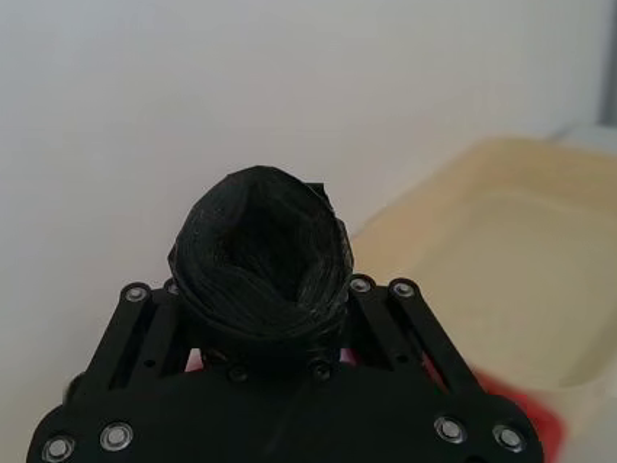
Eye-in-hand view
How far from the spot at column 282, row 61 is the spot at column 35, row 372, in inches? Answer: 11.9 inches
Estimate the distance from the camera to the spot at column 417, row 246. (Unit: inches) Answer: 27.7 inches
checking depth order, the spot at column 39, row 183 or the spot at column 170, row 153 nearer the camera? Answer: the spot at column 39, row 183
What's the 3D distance the spot at column 148, row 267 to the spot at column 417, row 246, in inches? Answer: 14.9 inches
Judging by depth only, is the spot at column 282, row 61 nearer to the viewer than the spot at column 144, row 44? Reply YES or NO. Answer: NO
